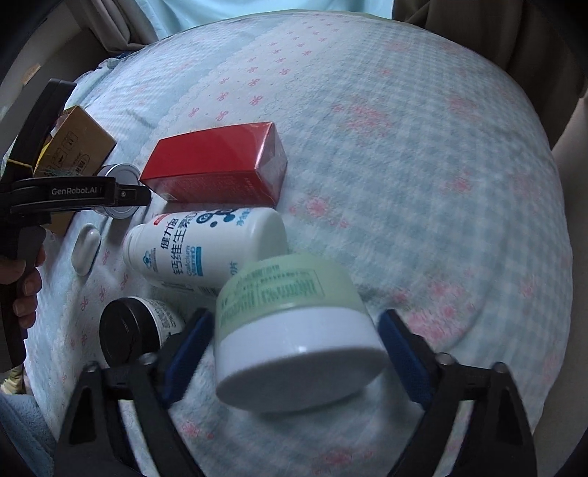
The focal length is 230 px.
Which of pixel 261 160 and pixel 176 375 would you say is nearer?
pixel 176 375

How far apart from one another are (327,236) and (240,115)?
0.145 metres

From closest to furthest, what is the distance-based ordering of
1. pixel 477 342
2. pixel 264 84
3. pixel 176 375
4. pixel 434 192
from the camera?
pixel 176 375
pixel 477 342
pixel 434 192
pixel 264 84

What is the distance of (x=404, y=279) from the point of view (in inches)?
4.52

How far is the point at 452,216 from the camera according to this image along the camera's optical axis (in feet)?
0.390

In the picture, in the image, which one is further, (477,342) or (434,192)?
(434,192)

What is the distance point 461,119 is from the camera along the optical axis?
0.460 ft

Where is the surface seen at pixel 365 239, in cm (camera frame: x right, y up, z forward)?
(4.1, 0.7, 12.6)

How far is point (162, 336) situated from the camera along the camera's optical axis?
0.104 metres

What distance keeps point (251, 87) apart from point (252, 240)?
0.200 metres

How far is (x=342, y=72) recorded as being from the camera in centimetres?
17.8

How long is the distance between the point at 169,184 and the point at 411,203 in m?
0.161

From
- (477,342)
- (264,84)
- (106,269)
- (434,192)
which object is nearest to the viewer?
(477,342)

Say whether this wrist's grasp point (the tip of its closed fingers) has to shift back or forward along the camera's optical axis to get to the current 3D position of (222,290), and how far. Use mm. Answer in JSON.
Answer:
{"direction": "back", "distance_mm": 43}

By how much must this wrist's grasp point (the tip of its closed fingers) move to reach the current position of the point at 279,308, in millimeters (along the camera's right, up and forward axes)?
(-6, 20, -64)

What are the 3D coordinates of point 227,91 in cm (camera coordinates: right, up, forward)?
(-7.4, 17.9, 19.7)

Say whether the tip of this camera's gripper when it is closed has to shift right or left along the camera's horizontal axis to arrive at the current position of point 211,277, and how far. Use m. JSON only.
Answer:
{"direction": "left", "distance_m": 0.037}

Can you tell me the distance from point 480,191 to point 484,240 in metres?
0.040

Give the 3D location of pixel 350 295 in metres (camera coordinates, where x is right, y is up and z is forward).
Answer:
(0.020, -0.015, 0.076)

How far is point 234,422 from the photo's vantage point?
0.105 m

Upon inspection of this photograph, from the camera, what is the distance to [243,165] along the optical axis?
113 mm

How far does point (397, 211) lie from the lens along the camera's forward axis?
12.7cm

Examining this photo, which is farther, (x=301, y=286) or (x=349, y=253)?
(x=349, y=253)

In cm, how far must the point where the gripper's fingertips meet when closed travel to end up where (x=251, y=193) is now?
7.7

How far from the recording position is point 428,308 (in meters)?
0.107

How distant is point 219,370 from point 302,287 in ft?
0.128

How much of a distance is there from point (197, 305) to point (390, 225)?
0.428ft
